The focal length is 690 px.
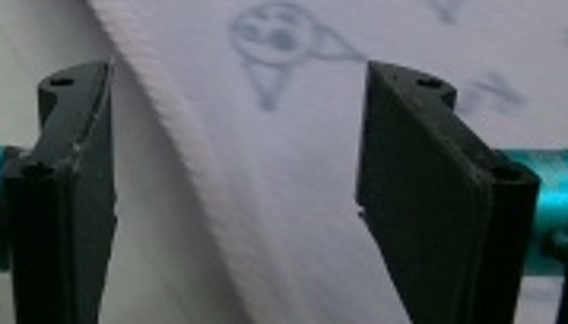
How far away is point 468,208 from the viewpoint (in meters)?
0.078

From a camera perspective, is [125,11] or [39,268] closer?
[39,268]

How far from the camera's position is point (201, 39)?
0.134m

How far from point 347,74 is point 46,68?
0.061 m

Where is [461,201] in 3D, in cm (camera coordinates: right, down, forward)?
(1.9, 0.4, 7.9)

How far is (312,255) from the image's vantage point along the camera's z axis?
10.6 cm

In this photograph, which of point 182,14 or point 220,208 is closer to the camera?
point 220,208

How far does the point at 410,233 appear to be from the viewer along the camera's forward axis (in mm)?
90

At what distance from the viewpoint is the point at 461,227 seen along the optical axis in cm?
7.9

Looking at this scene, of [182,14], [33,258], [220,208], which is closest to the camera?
[33,258]

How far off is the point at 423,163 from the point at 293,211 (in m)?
0.030

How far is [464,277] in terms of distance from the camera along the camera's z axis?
0.079m

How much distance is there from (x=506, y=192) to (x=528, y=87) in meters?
0.092

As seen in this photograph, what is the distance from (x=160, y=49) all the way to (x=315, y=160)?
36 millimetres

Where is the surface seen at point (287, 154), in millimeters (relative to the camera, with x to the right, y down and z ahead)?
(0, -2, 120)

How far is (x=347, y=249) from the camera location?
10.9 centimetres

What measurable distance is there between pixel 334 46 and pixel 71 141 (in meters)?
0.084

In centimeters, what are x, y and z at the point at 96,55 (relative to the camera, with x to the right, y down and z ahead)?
(-3.7, -2.1, 13.3)

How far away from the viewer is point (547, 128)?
0.495ft

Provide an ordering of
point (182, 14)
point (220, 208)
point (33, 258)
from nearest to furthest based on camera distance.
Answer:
point (33, 258)
point (220, 208)
point (182, 14)

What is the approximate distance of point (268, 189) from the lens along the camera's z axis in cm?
11.3

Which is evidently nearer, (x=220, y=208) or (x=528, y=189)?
(x=528, y=189)

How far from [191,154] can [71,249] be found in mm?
42
